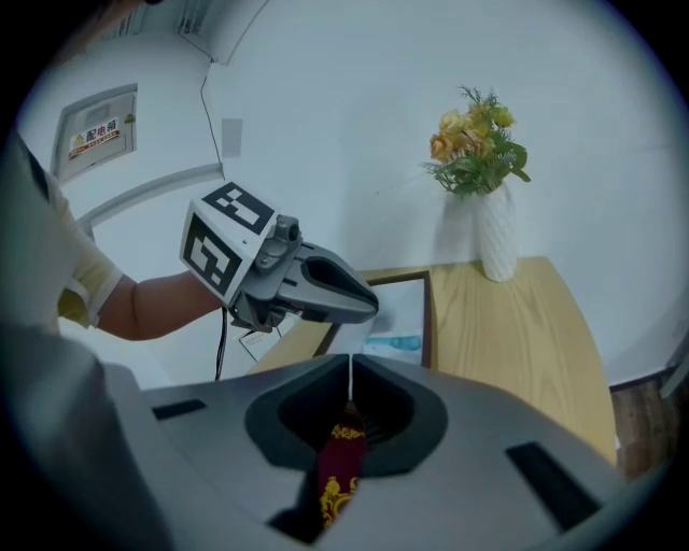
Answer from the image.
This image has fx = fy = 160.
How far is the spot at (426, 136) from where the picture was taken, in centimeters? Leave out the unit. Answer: 26.0
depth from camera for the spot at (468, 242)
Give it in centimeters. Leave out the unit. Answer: 32.0
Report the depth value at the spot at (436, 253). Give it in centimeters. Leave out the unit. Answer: 38.0
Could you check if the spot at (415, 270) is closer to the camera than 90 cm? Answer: Yes
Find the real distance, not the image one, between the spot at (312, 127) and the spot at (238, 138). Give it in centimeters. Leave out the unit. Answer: 49.2
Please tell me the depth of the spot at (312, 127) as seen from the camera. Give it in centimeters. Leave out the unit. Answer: 38.4
